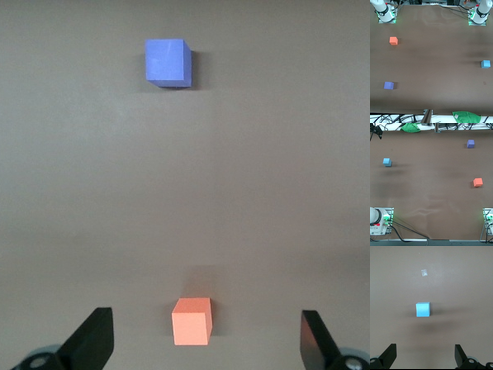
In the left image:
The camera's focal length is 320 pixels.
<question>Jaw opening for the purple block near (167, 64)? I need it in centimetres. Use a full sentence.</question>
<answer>A gripper closing on the purple block near (167, 64) needs an opening of about 7.5 centimetres.</answer>
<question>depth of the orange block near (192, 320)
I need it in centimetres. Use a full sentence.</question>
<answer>The orange block near (192, 320) has a depth from the camera of 56.3 centimetres.</answer>
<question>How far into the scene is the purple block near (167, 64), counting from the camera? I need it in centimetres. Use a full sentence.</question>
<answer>The purple block near (167, 64) has a depth from the camera of 48.9 centimetres.</answer>
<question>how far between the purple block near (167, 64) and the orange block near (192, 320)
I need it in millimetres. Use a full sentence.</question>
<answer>The distance separating the purple block near (167, 64) and the orange block near (192, 320) is roughly 430 millimetres.</answer>
